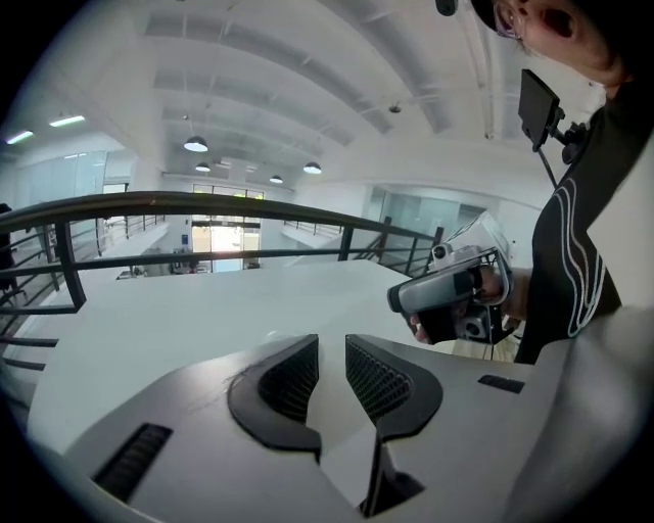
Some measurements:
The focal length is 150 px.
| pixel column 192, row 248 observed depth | 6006 mm |
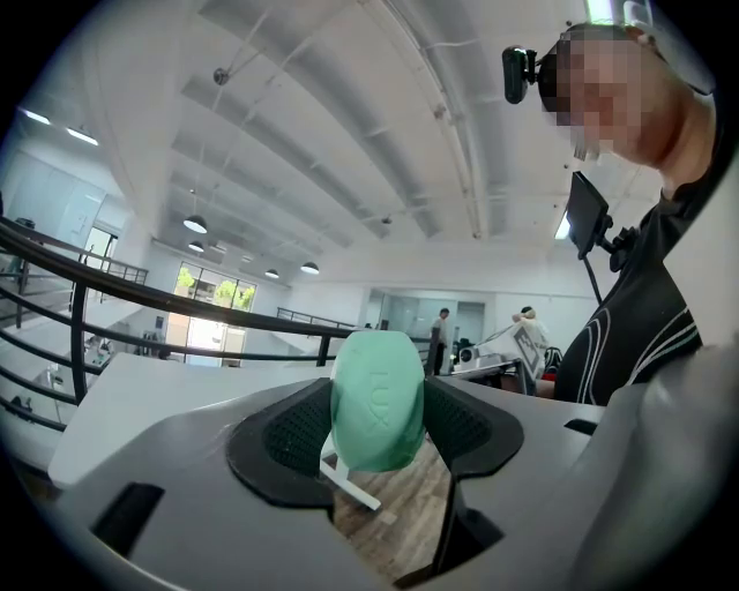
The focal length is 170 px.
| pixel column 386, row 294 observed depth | 7535 mm |
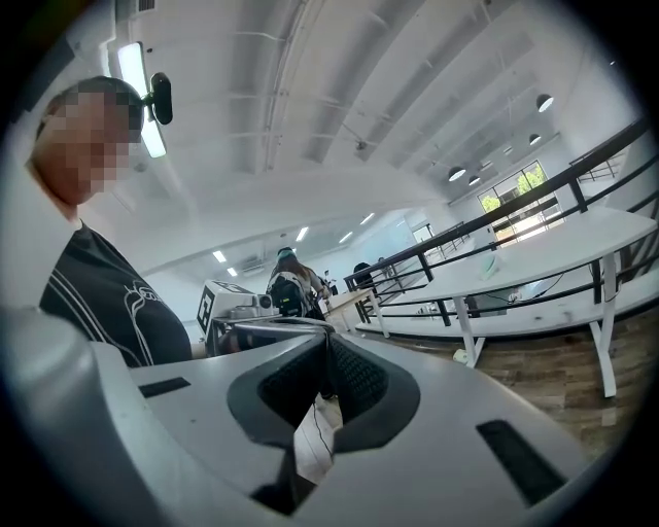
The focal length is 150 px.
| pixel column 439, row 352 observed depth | 1311 mm |
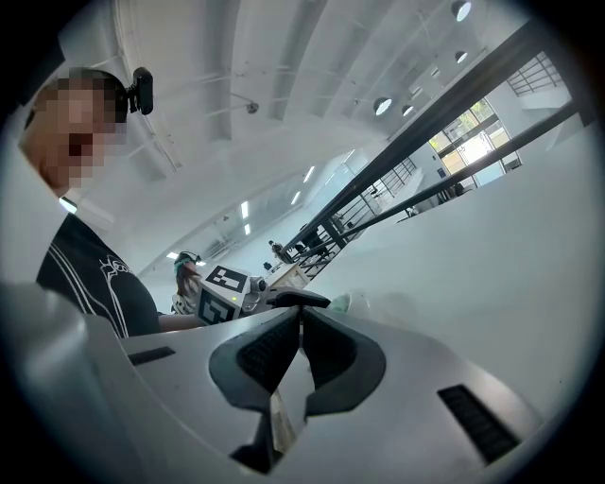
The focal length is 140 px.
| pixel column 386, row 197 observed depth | 5302 mm |
